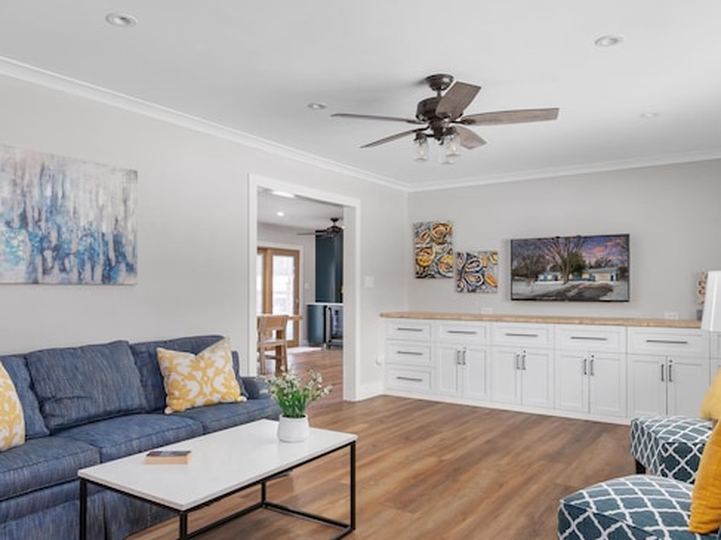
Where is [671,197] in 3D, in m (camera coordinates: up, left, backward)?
(0.69, -2.98, -5.61)

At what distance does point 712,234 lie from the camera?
5407 mm

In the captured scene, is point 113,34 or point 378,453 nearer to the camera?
point 113,34

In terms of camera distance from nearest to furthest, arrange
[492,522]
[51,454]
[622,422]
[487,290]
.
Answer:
[51,454]
[492,522]
[622,422]
[487,290]

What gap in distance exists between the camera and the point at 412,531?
2.86 metres

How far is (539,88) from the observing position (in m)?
3.68

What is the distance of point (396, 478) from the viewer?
364 cm

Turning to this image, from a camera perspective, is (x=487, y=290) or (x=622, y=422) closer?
(x=622, y=422)

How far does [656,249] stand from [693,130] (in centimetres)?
132

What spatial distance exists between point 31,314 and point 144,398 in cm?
82

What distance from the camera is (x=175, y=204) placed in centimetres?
413

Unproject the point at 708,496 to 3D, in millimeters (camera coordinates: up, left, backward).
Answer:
(-723, -1107, -1828)

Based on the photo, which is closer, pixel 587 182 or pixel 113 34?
pixel 113 34

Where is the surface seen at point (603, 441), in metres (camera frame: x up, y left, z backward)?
(-1.39, -1.95, -4.61)

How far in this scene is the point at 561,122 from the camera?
4433 mm

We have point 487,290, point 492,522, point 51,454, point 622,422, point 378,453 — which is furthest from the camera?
point 487,290

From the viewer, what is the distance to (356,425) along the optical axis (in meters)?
5.06

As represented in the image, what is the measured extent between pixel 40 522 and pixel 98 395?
83 cm

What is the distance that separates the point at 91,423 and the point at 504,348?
13.3ft

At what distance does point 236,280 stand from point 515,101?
2497 mm

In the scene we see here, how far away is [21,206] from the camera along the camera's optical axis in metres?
3.20

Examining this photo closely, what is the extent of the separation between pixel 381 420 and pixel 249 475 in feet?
10.1

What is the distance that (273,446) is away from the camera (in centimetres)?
272
